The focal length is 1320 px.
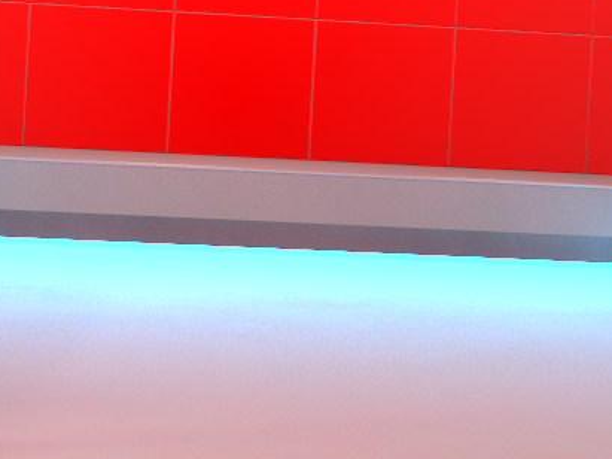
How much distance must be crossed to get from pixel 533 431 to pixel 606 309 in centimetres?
130

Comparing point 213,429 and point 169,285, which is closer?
point 213,429

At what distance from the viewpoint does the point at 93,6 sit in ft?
15.1

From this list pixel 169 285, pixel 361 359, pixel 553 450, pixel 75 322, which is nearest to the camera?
pixel 553 450

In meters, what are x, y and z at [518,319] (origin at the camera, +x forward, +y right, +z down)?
(2.92, 0.47, 0.20)

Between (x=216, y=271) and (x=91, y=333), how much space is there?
0.98m

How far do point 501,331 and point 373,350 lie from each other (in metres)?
0.40

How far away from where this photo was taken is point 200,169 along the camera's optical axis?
3.86 meters

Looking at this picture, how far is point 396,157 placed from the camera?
15.4ft

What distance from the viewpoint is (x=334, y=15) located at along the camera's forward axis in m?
4.63

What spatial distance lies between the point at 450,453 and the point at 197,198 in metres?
2.20

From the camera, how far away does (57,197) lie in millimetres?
3850

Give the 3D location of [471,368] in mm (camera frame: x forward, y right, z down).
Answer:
(2345, 291, 243)

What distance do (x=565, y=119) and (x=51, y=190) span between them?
190 cm

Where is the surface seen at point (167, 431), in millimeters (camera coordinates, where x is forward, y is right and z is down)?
(1817, -186, 269)

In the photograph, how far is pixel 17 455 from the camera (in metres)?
1.67

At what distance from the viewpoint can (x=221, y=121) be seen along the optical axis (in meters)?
4.65

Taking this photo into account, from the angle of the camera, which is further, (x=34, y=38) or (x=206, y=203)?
(x=34, y=38)

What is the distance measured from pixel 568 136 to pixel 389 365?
2.57 metres

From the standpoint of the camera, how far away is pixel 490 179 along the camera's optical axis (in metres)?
3.92

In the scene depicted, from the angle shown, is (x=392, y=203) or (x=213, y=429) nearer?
(x=213, y=429)

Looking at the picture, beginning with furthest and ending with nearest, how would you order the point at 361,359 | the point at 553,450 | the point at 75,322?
the point at 75,322, the point at 361,359, the point at 553,450

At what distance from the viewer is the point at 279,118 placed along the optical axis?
4659 mm
